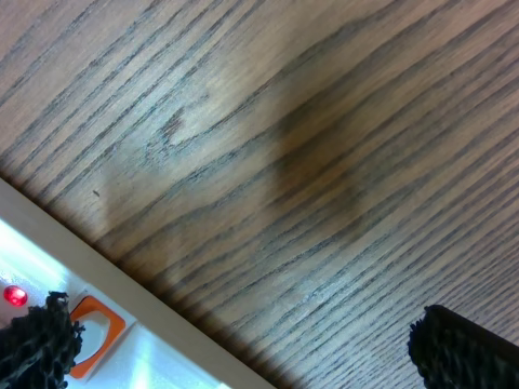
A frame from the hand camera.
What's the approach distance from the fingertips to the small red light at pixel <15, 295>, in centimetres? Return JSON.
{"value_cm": 0.7}

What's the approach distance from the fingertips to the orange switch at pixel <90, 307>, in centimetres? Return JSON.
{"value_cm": 1.0}

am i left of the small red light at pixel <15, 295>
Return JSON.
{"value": false}

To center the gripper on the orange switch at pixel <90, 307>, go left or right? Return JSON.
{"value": "left"}

